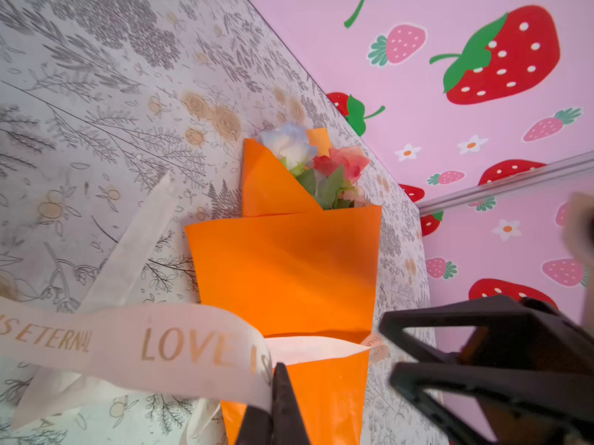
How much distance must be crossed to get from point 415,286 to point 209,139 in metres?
0.628

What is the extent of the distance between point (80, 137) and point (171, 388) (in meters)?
0.205

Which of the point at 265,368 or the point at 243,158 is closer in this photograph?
the point at 265,368

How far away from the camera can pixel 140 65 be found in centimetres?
23.8

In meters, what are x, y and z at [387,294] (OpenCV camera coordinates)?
(0.189, 0.146, 0.546)

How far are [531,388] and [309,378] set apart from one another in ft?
0.682

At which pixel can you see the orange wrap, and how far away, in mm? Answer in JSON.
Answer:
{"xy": [285, 270], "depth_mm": 285}

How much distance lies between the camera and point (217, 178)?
0.278 m

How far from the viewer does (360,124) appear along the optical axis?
652mm

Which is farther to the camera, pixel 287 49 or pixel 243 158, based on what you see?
pixel 287 49

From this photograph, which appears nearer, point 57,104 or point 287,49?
point 57,104

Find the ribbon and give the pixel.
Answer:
[174, 347]

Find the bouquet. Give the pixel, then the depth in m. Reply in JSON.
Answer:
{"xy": [328, 165], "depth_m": 0.346}

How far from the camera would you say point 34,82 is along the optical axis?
17.0 cm

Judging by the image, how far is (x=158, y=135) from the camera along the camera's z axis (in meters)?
0.236

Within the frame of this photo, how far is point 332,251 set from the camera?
0.334 metres

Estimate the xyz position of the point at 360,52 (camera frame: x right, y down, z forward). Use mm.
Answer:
(120, -308, 513)

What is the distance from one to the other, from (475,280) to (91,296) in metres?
0.902

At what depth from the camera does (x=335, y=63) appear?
528 mm

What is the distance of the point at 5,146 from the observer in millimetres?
150
